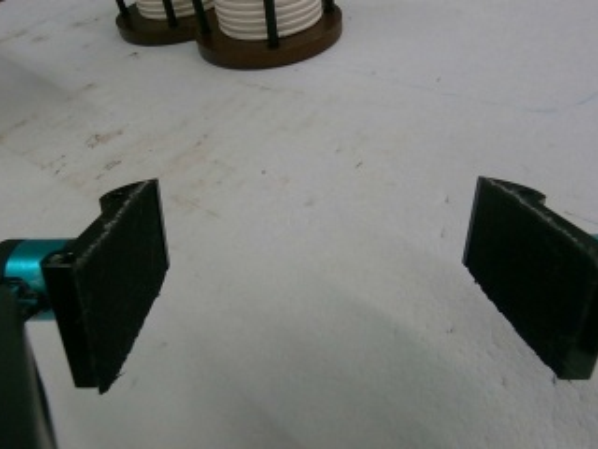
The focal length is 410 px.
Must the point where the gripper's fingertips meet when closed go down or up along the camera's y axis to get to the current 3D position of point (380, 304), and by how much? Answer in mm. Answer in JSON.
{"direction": "down", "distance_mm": 20}

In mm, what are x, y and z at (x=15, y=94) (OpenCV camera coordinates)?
(-204, -94, 283)

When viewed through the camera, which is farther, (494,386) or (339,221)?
(339,221)

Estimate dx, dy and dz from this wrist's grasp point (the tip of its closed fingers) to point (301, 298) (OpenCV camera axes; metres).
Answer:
(-0.004, 0.020, 0.030)

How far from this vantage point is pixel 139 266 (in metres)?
0.090

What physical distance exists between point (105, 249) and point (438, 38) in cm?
26.6

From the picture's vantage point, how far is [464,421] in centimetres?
11.1

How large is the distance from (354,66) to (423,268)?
0.158 metres

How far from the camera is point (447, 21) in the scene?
28.7 cm

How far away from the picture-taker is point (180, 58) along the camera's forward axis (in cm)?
29.3

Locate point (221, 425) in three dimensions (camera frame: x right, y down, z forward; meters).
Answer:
(-0.023, 0.058, 0.116)

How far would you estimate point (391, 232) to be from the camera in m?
0.159

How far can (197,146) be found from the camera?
0.213 metres

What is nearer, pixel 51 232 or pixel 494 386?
pixel 494 386

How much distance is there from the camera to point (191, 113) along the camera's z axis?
0.777 ft

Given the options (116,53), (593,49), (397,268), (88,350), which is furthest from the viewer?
(116,53)

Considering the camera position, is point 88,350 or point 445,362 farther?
point 445,362

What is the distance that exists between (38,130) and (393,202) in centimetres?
21.9

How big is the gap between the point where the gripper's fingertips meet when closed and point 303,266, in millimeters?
41

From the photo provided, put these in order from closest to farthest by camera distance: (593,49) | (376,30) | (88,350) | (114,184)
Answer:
1. (88,350)
2. (114,184)
3. (593,49)
4. (376,30)

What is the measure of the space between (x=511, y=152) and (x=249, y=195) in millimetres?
118

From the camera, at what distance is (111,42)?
0.332 meters

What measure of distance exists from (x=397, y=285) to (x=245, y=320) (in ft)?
0.177

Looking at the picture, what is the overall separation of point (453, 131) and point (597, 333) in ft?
0.473

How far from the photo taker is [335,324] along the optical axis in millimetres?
135

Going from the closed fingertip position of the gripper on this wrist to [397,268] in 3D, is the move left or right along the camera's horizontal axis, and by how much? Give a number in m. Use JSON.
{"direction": "right", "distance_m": 0.031}

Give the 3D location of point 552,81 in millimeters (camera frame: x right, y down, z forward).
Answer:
(134, -76, 220)
